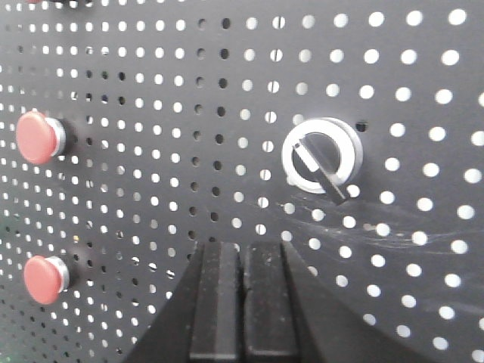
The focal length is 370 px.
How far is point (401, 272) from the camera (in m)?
0.17
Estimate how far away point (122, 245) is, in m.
0.27
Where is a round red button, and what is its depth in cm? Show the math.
Position in the image: (42, 279)
Edges: (32, 257), (53, 301)
Size in the image = sqrt((53 - 32)^2 + (301 - 257)^2) = 49 px
Physical size: about 3.8 cm
Distance from the camera = focal length * physical size / size in the image = 370 * 3.8 / 49 = 28.7 cm
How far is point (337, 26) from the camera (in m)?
0.17
